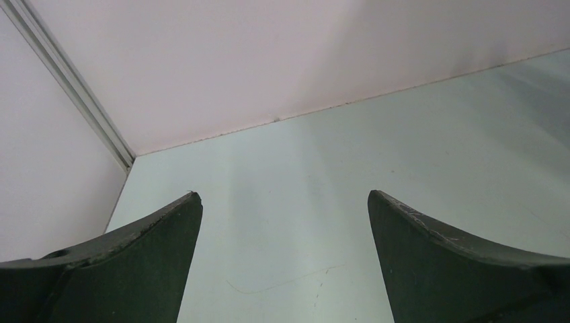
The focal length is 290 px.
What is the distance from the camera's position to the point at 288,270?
1.296 feet

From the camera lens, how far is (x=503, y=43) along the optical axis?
2.227ft

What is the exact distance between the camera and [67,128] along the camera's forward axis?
549 mm

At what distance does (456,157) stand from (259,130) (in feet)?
1.32

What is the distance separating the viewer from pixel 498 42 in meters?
0.68

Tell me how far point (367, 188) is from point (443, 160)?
0.14m

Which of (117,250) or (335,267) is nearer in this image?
(117,250)

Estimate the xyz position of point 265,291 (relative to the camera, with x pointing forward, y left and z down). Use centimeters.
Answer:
(37.8, 2.9, 16.9)

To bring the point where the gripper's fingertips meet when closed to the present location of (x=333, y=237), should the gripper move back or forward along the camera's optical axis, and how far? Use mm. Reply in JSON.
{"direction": "forward", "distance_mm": 271}

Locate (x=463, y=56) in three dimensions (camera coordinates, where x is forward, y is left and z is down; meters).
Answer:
(0.683, -0.421, -0.253)

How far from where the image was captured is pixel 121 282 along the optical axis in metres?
0.09

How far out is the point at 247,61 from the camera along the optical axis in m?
0.61

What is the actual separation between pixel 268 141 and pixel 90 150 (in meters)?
0.37

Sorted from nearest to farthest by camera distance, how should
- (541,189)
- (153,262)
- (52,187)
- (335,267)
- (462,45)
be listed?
(153,262), (335,267), (541,189), (52,187), (462,45)

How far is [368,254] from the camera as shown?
0.39m

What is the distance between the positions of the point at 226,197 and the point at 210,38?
0.32 meters

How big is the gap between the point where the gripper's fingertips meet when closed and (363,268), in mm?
276

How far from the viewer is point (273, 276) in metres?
0.39

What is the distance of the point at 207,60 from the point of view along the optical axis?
0.60 meters

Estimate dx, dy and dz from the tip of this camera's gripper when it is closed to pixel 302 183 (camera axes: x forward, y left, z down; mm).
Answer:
(366, -29, 20)

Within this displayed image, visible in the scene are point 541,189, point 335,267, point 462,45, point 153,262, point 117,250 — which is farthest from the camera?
point 462,45

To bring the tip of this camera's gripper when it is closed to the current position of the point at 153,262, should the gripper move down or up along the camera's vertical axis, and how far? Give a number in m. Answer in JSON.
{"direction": "down", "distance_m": 0.019}

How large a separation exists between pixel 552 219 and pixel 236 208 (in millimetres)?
453

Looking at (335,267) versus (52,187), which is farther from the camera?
(52,187)

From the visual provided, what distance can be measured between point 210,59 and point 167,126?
0.635ft

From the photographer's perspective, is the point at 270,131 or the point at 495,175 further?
the point at 270,131

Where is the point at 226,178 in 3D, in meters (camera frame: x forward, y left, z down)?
(0.567, 0.119, 0.032)
